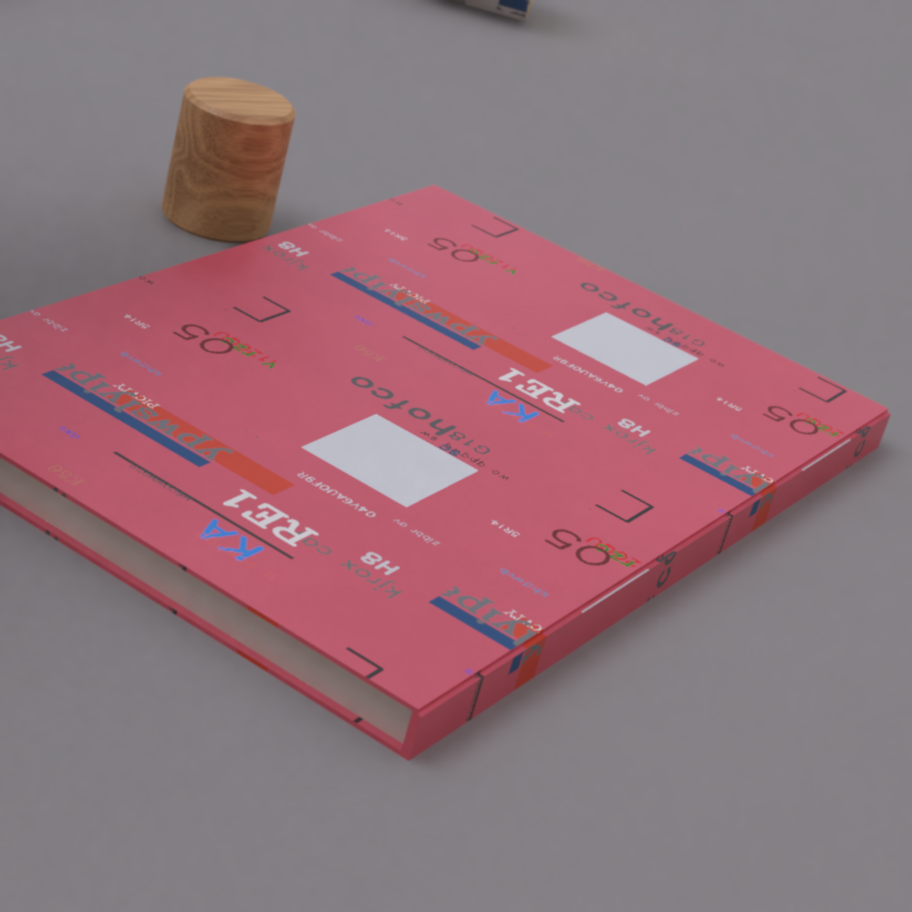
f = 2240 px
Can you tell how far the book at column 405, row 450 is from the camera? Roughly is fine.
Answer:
That's 46 cm.
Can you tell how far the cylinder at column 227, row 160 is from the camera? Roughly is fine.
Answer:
That's 55 cm.
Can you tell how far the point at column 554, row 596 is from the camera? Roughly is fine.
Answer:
That's 43 cm.
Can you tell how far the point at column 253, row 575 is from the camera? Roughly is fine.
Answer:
That's 41 cm.
